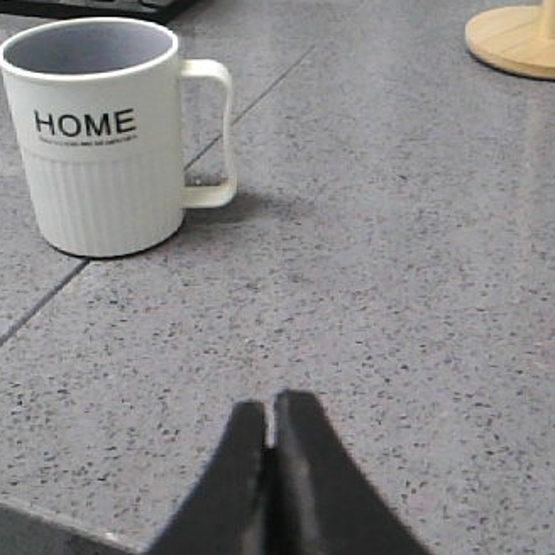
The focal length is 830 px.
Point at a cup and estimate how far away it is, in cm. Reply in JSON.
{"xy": [92, 85], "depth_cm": 35.7}
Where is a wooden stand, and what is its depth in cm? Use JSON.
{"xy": [550, 41], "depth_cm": 62.0}
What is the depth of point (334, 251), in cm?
41.1
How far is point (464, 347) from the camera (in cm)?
34.8
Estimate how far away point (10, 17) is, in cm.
73.2
